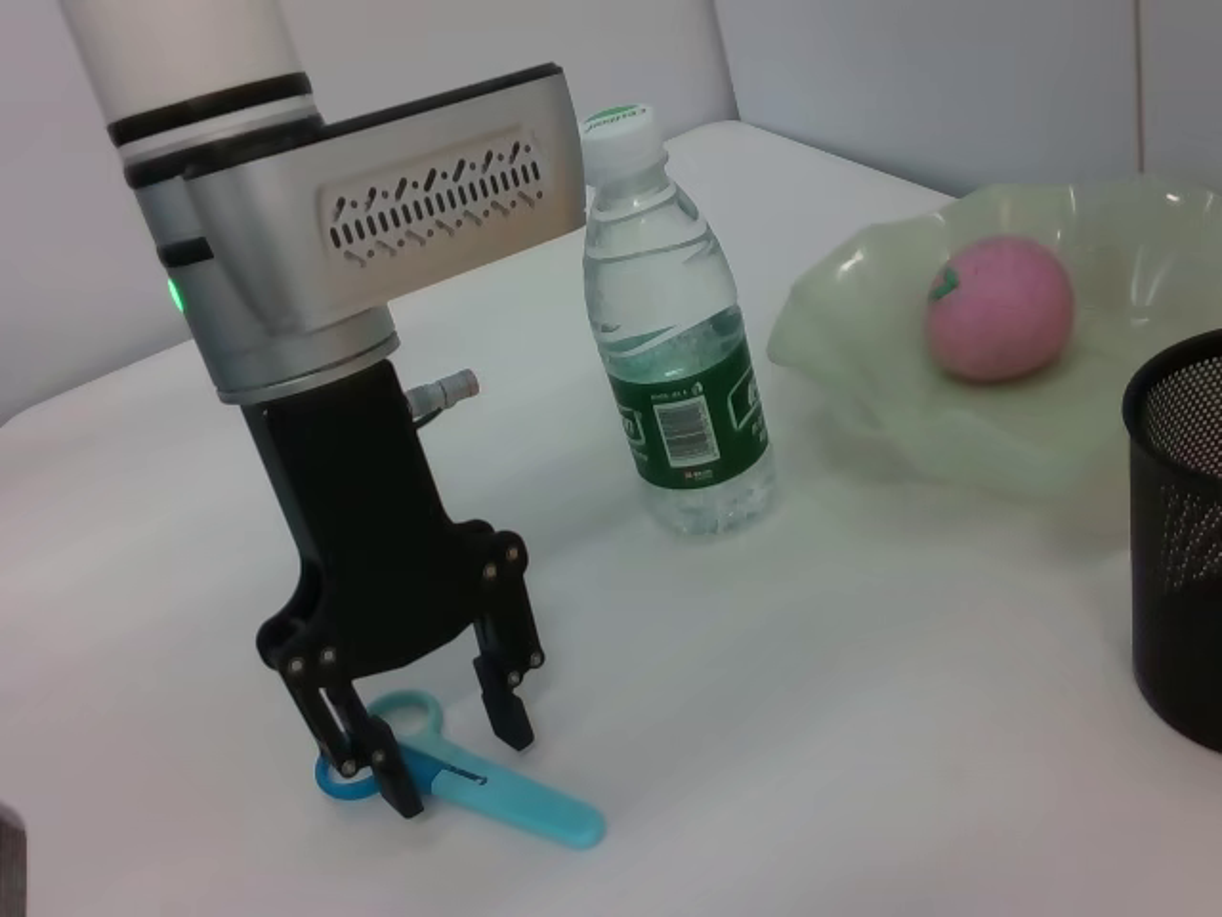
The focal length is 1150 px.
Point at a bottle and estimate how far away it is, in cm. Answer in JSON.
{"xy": [669, 365], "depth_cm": 44.9}
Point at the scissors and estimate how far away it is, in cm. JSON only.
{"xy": [501, 795], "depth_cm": 40.2}
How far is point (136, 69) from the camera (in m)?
0.295
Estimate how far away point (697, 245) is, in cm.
43.8
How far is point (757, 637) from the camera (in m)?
0.443
